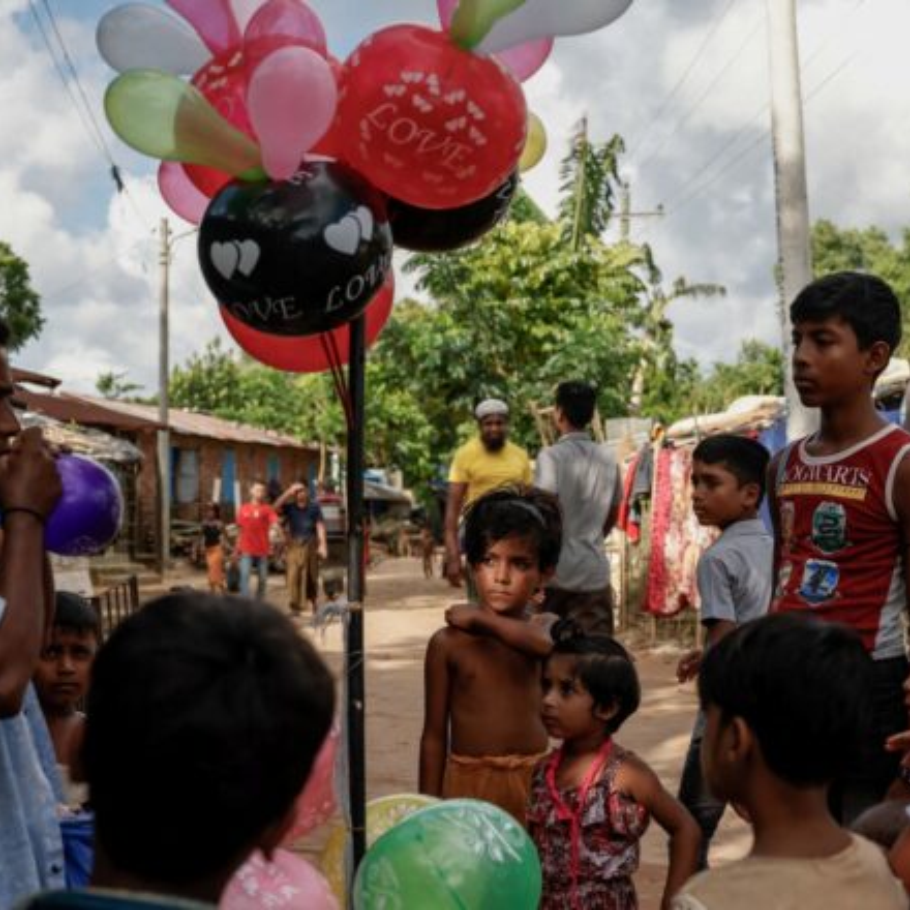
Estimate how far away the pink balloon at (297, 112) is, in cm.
283.2
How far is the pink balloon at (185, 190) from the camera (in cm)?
367.4
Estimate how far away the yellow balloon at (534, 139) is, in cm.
385.5
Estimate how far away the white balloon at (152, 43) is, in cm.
327.9
